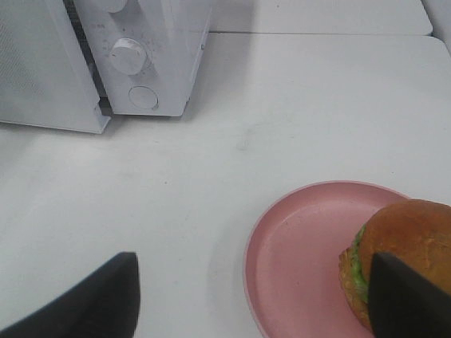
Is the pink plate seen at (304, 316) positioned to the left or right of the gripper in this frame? right
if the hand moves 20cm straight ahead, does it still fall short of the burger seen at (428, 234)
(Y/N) N.
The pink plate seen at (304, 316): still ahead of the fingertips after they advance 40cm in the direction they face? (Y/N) N.
